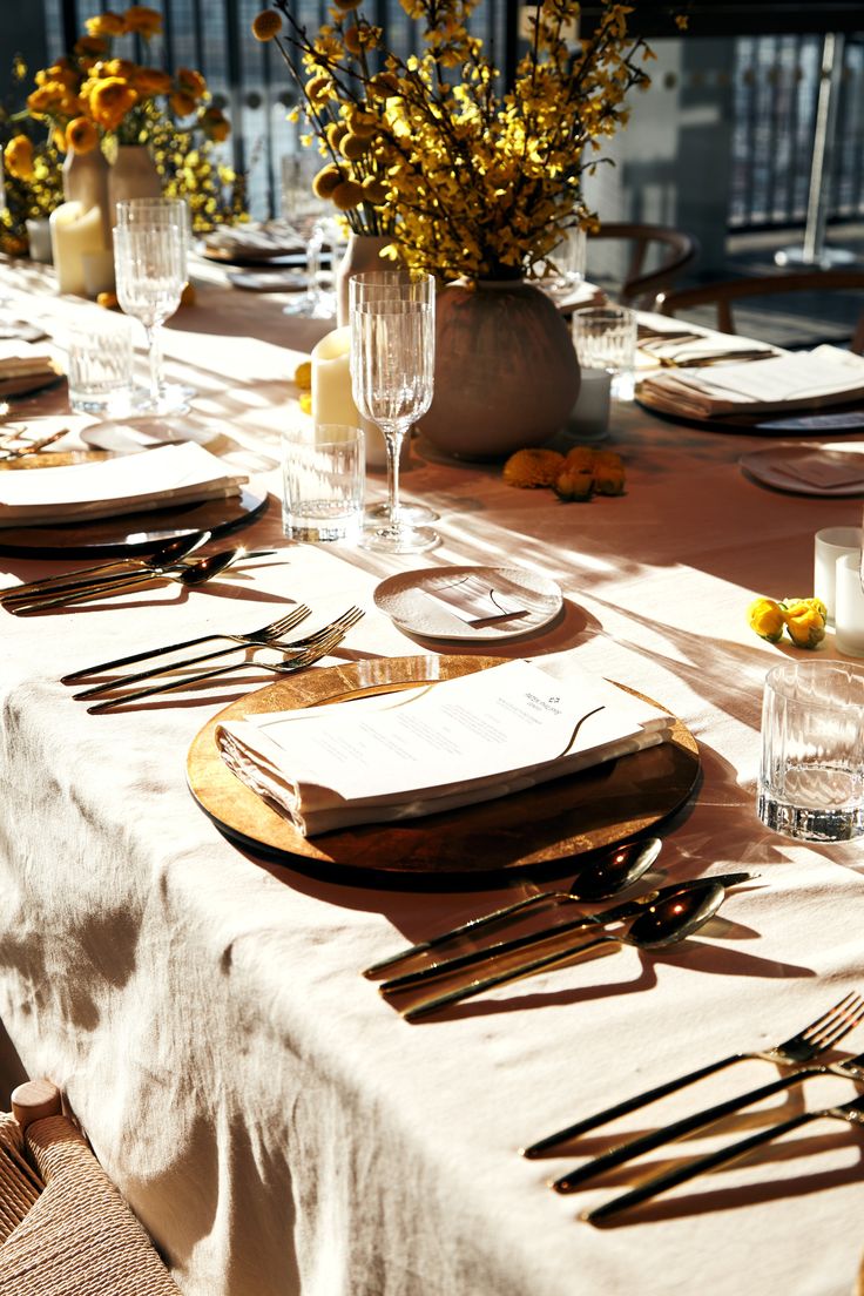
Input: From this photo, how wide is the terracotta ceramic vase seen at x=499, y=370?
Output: ~16 cm
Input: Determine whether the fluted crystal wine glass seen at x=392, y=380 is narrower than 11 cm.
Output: yes
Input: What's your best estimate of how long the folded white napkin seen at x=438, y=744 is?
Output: ~27 cm
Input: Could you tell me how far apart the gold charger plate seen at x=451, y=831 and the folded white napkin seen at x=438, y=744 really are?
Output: ~7 cm
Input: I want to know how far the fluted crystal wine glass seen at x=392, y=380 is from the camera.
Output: ~177 cm
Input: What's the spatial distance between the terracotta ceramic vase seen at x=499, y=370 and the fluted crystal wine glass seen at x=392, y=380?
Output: ~24 cm
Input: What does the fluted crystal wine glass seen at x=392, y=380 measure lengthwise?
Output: ~23 cm
